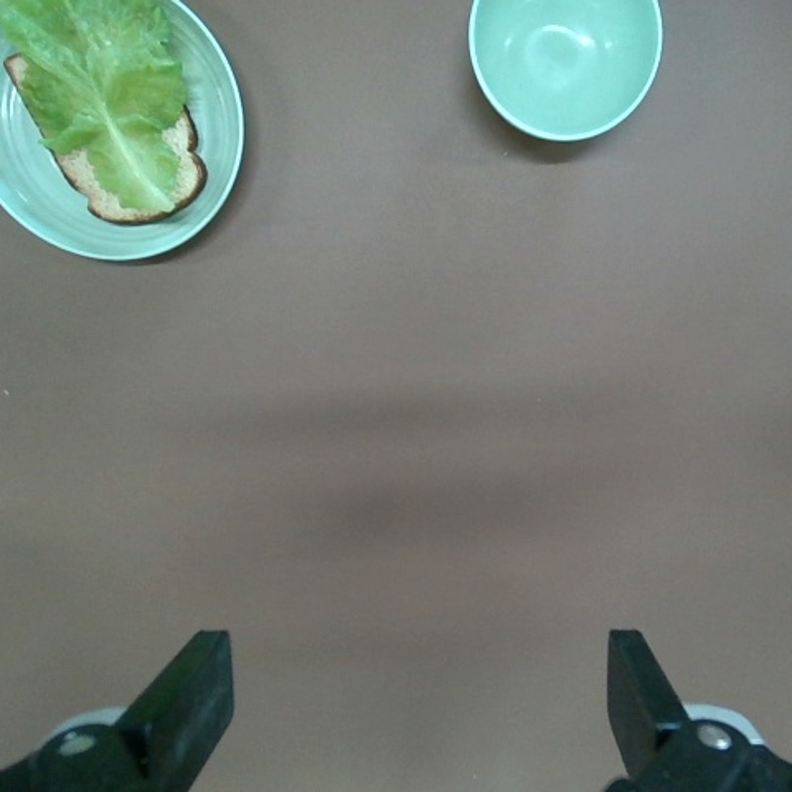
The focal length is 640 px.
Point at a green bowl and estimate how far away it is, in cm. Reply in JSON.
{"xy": [565, 66], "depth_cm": 47.7}
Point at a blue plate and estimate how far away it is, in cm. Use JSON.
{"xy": [18, 172], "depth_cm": 47.2}
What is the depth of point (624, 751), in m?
0.13
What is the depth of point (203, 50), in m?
0.46
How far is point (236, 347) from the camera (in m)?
0.52
